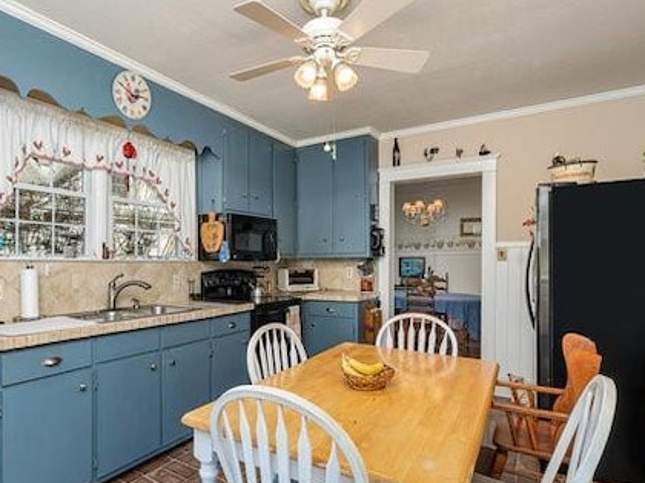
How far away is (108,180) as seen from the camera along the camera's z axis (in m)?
2.81

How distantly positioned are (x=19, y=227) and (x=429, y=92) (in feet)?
10.0

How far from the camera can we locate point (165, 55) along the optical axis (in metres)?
2.60

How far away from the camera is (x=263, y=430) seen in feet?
3.43

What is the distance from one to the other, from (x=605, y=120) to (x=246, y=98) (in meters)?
2.88

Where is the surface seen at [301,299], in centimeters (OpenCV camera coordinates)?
(-23, 59, 415)

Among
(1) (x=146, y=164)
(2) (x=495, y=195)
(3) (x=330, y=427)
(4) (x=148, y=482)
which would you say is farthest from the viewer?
(2) (x=495, y=195)

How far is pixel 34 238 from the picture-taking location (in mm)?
2351

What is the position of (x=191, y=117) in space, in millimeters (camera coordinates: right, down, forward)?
(-1026, -958, 3160)

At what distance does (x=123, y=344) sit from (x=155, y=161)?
5.14 feet

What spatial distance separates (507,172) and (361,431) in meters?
3.34

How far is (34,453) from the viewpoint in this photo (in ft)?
5.73

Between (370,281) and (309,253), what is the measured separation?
716 mm

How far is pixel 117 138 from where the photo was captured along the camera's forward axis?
2854 millimetres

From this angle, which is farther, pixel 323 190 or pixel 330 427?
pixel 323 190

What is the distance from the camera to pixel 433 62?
294 cm

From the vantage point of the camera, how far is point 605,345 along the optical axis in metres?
2.52

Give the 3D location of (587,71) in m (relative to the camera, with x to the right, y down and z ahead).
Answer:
(1.80, -1.17, 3.25)

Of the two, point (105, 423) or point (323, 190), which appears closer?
point (105, 423)

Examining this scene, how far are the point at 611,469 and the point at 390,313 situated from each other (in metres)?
2.28

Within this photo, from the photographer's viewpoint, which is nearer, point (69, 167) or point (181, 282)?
point (69, 167)

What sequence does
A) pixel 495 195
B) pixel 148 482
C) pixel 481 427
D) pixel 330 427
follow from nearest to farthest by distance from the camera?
pixel 330 427 → pixel 481 427 → pixel 148 482 → pixel 495 195

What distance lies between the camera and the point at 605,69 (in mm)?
3252
